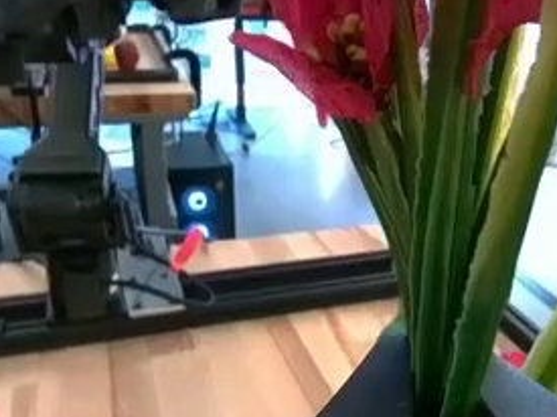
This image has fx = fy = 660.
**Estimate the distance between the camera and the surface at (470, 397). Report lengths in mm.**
82

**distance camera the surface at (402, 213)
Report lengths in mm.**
91

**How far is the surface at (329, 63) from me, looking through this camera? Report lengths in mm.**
90

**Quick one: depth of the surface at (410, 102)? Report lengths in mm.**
86

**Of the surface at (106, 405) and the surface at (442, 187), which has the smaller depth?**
surface at (442, 187)

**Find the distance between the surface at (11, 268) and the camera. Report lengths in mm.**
734

